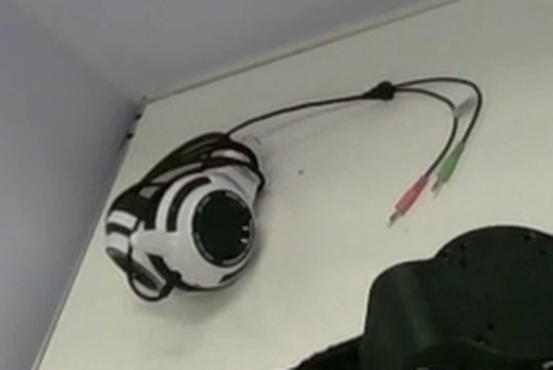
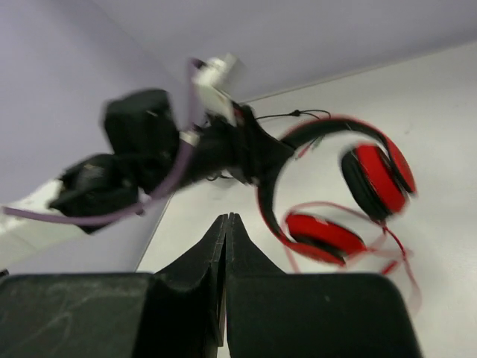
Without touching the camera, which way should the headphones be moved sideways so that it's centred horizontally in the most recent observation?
Left.
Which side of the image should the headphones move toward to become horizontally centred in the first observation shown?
Right.
